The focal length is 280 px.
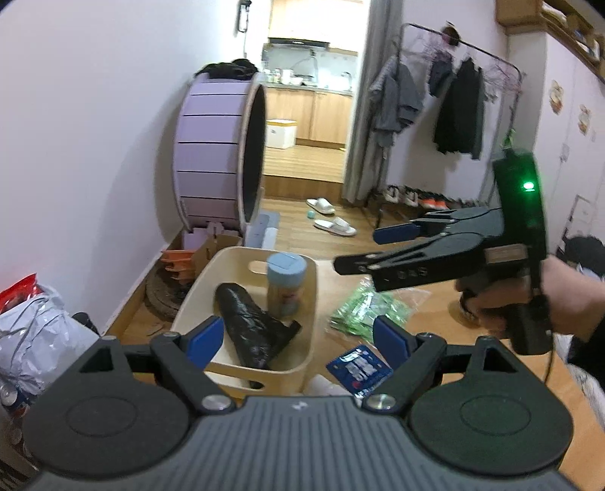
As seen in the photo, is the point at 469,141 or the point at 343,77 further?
the point at 343,77

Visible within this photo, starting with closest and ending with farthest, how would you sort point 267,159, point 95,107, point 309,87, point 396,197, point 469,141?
point 95,107 < point 469,141 < point 396,197 < point 267,159 < point 309,87

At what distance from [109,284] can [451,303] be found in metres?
0.984

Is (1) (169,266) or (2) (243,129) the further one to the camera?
(1) (169,266)

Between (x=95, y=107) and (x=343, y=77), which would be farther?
(x=343, y=77)

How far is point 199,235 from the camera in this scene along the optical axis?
4.021 feet

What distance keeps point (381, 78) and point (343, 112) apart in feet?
5.658

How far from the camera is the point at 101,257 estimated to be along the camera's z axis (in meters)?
0.742

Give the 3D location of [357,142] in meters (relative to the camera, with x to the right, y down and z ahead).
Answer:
(0.409, -0.776, 1.835)

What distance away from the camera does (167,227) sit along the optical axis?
1.247 meters

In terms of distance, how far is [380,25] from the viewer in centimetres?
140.3

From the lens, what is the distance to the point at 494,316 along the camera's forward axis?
18.5cm

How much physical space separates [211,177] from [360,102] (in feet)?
4.239

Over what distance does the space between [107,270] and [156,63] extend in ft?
2.641

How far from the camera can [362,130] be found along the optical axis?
1.777 metres

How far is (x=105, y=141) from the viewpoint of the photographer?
66.5 centimetres

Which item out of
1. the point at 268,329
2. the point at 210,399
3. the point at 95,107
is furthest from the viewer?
the point at 95,107

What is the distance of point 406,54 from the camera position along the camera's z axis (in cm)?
148.9

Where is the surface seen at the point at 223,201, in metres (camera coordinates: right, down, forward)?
(-0.299, -0.205, 1.074)

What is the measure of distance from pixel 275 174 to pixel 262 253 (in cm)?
183.9

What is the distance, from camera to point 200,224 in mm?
1208

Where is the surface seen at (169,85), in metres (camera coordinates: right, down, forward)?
(-0.563, -0.728, 0.962)

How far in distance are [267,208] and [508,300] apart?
73.87 inches
